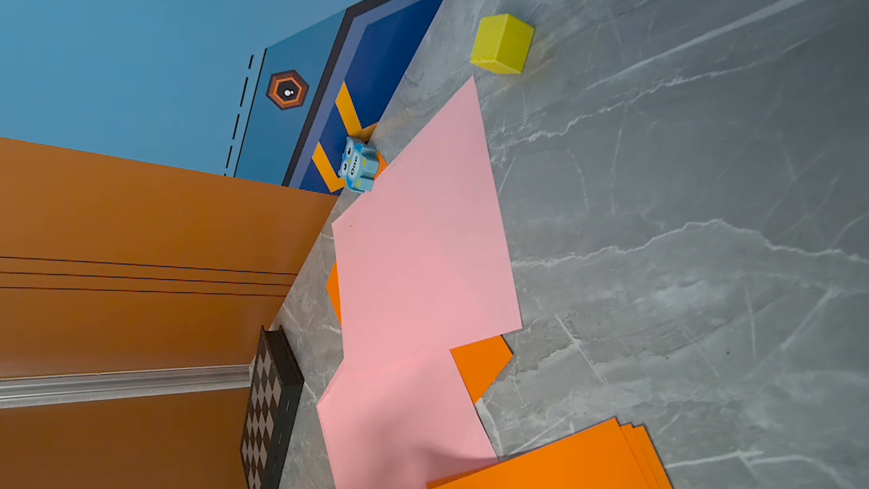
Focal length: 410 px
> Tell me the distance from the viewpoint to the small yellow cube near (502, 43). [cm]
29.1 cm
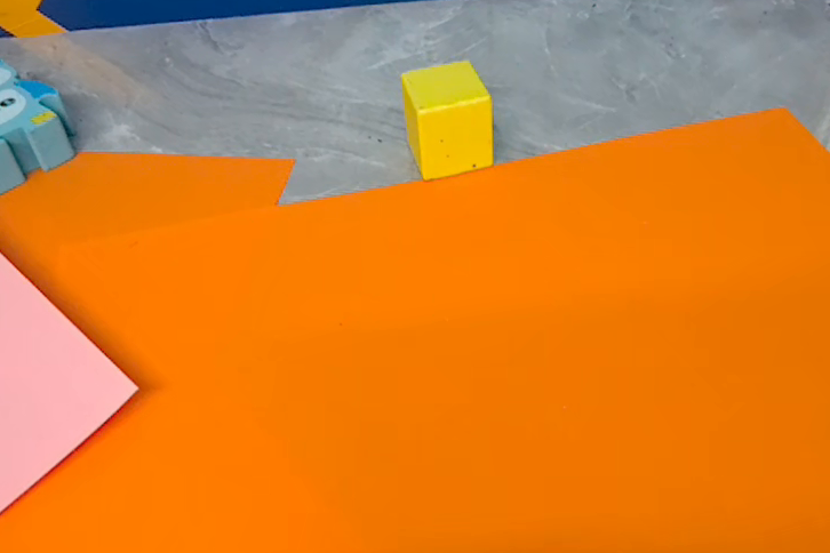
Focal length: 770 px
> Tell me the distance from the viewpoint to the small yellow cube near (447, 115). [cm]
29.6 cm
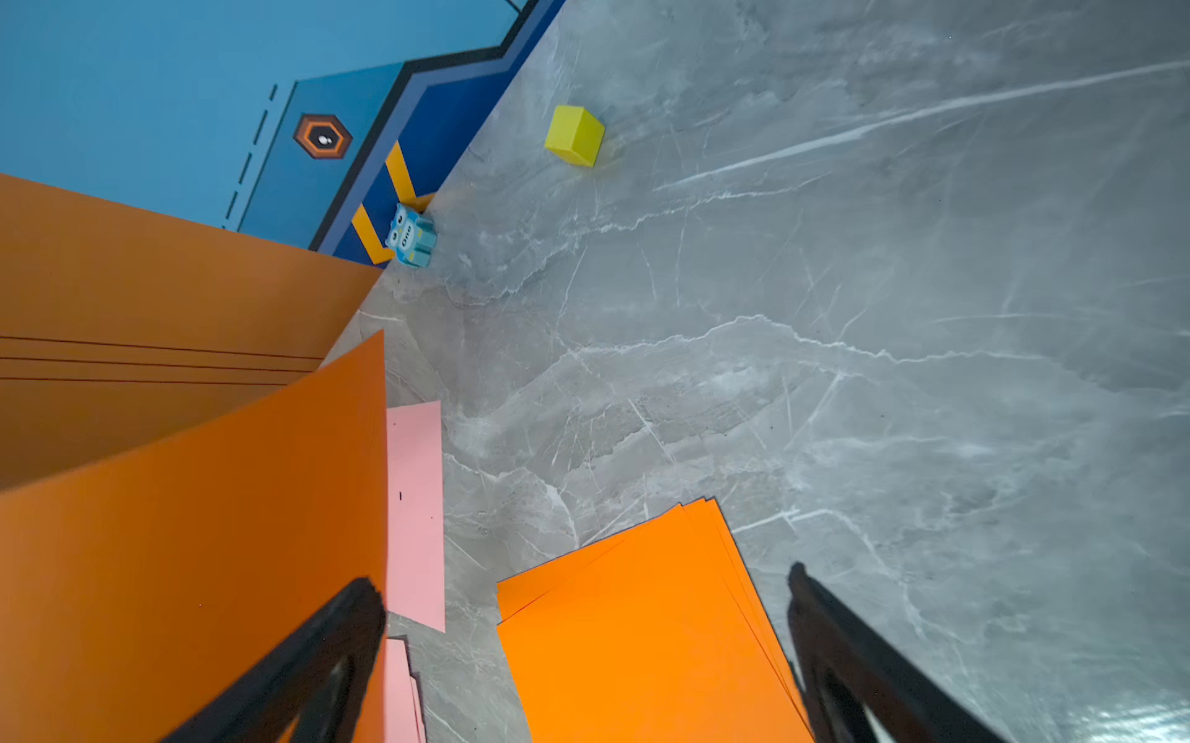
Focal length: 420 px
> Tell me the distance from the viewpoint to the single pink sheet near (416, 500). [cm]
44.8 cm
